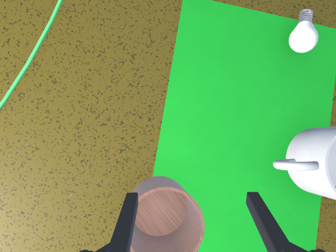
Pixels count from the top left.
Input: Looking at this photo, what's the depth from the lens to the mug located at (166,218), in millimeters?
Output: around 328 mm
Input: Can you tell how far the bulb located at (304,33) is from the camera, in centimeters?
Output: around 33.3 cm
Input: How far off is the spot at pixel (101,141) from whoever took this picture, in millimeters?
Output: around 332 mm
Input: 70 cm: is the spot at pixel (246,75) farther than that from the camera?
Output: no
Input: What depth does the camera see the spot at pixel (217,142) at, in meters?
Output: around 0.345 m
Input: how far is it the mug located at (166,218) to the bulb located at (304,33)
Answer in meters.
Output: around 0.291 m
